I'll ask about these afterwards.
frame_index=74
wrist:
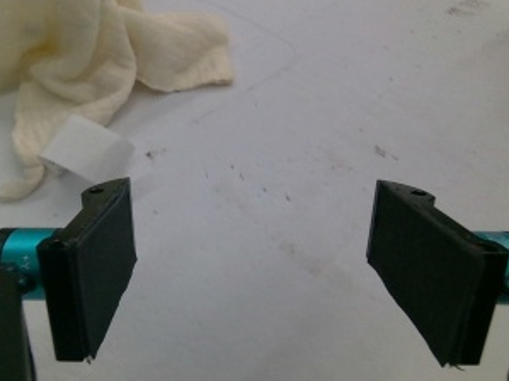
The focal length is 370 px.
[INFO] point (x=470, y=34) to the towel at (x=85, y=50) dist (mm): 351
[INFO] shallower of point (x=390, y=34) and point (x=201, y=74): point (x=201, y=74)
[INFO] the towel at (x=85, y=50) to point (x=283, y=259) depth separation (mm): 34
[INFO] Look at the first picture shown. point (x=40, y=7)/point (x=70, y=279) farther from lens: point (x=40, y=7)
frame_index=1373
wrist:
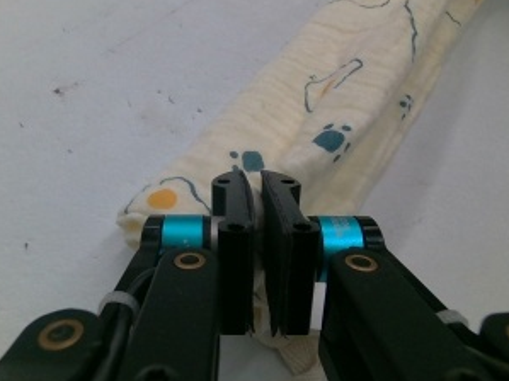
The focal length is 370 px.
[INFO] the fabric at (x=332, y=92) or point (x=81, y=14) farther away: point (x=81, y=14)
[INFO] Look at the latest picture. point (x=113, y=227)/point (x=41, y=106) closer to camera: point (x=113, y=227)
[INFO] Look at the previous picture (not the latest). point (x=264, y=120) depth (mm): 261
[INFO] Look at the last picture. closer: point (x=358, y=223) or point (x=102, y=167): point (x=358, y=223)
